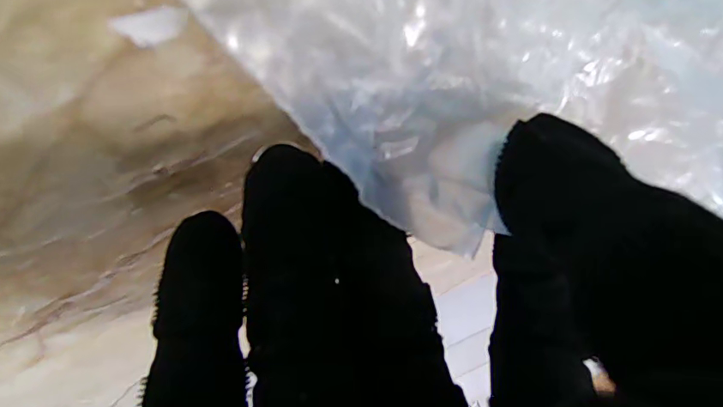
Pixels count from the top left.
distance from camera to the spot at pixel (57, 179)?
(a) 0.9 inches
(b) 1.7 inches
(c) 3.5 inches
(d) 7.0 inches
c

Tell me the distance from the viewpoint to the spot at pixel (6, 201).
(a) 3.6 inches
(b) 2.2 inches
a

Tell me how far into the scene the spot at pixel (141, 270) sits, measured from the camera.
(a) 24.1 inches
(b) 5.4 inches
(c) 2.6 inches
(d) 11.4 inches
b

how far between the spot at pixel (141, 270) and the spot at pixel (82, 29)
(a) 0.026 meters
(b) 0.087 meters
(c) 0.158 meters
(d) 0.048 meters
b

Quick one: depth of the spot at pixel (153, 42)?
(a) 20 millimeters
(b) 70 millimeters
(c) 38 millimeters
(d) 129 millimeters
b

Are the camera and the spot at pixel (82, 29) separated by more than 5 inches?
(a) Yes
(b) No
b

